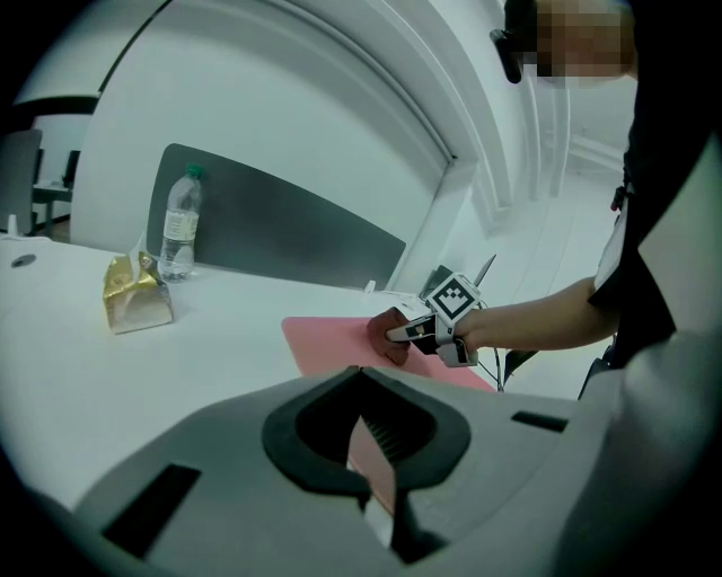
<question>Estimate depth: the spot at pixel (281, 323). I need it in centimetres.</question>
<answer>29.3cm</answer>
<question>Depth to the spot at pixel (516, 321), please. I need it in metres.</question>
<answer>0.208m</answer>
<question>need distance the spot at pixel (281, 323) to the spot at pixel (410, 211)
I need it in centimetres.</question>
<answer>101.2cm</answer>
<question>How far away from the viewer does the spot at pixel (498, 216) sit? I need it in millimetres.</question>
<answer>1560mm</answer>
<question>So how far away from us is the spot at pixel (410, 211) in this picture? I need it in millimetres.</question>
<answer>1009mm</answer>
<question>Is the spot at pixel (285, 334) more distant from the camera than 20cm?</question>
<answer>Yes</answer>
